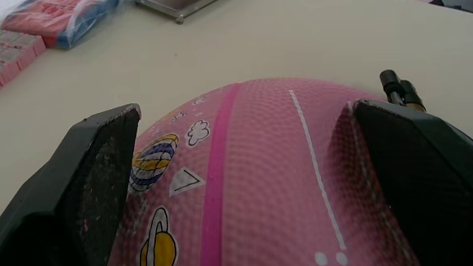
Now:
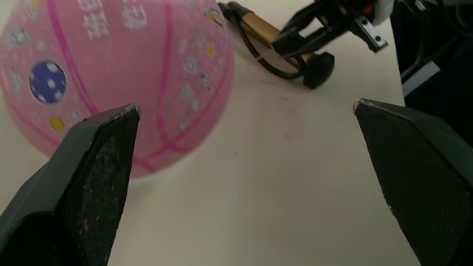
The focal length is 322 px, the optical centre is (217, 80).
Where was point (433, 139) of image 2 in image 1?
on the gripper
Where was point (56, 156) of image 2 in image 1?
on the gripper
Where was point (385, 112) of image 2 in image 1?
on the gripper
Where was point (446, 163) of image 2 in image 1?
on the gripper
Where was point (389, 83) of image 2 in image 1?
out of view
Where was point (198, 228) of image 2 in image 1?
out of view
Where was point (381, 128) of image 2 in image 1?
on the gripper
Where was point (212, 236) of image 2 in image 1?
out of view
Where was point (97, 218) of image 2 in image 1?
on the gripper
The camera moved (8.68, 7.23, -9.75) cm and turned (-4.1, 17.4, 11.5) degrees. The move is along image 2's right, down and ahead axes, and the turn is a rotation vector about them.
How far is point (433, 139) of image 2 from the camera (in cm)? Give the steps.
Same point in image 1: it moves with the camera, so can't triangulate
Depth by eye ≈ 6.8 cm
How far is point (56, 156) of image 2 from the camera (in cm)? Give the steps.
Same point in image 1: it moves with the camera, so can't triangulate
Depth by eye ≈ 6.6 cm
